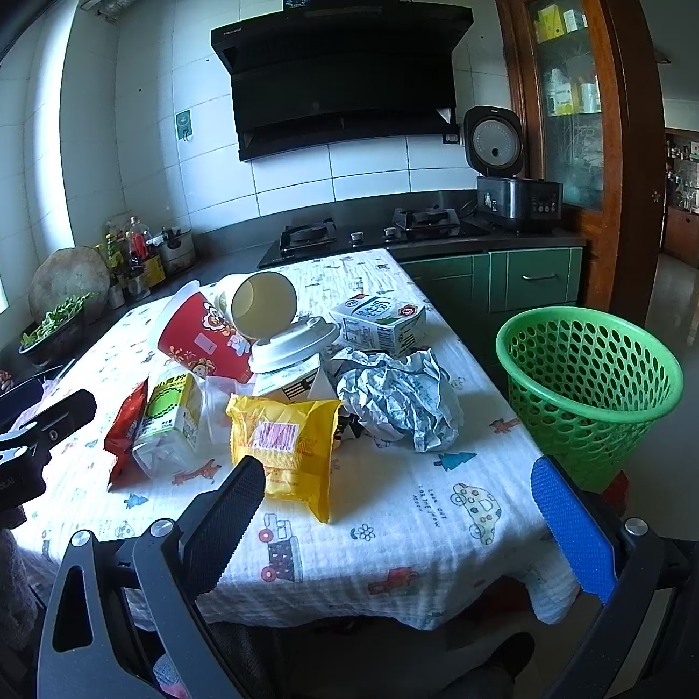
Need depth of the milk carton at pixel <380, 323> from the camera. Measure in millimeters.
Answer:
372 millimeters
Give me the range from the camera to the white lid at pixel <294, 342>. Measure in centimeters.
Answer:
27 centimeters
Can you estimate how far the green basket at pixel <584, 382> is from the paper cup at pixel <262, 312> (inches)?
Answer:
20 inches
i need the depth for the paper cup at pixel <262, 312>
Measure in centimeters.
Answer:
30 centimeters
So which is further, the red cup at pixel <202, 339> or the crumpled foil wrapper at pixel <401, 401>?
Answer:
The red cup
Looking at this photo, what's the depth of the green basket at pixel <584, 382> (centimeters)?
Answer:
52 centimeters
